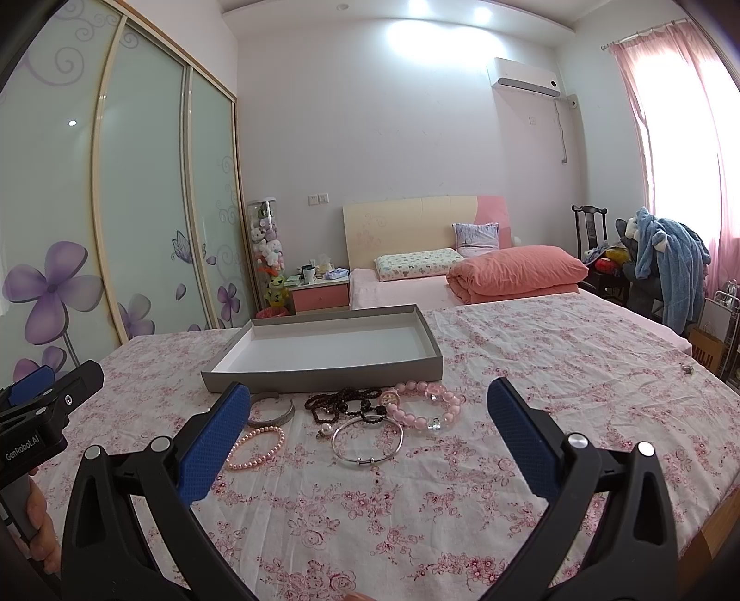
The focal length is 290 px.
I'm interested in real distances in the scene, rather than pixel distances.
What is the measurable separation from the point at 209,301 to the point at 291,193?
1193 mm

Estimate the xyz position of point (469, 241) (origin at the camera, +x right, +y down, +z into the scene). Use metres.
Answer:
(0.831, -0.493, 2.245)

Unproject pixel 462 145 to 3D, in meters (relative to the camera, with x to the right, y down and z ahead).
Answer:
(0.836, -1.401, 2.216)

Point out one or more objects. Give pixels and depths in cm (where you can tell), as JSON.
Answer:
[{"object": "nightstand", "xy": [319, 296], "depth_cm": 215.9}, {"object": "thin silver bangle", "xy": [367, 444]}, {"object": "bed", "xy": [416, 293], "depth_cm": 167.5}, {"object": "pink crystal bracelet", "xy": [423, 405]}, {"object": "silver cuff", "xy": [278, 420], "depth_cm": 28.3}, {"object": "pink pearl bracelet", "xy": [259, 450]}]

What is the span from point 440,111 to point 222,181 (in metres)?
1.964

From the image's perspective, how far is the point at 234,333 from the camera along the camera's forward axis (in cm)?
57.0

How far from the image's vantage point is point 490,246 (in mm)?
2248

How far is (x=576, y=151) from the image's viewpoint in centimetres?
221.7

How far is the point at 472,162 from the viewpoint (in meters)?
2.263

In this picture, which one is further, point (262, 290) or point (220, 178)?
point (262, 290)

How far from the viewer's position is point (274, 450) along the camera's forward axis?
9.65 inches

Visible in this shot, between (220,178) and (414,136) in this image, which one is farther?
(414,136)

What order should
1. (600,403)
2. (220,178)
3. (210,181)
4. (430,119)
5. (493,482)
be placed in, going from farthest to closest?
(430,119) > (220,178) > (210,181) > (600,403) > (493,482)

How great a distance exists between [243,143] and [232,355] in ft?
7.966

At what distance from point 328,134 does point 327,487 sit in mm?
2532

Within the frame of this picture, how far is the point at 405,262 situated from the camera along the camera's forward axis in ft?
6.856

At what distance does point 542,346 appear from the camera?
37.6 centimetres

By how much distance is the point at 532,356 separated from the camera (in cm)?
35.6
